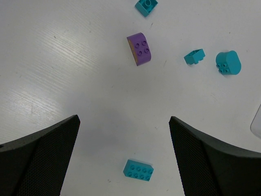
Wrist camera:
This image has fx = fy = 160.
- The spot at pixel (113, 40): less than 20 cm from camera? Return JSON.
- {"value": false}
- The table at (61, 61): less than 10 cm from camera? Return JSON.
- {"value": false}
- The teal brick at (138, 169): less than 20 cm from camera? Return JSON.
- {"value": false}
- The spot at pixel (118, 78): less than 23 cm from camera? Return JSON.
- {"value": false}
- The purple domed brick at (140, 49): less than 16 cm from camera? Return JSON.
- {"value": false}
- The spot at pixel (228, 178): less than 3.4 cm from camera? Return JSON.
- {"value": false}
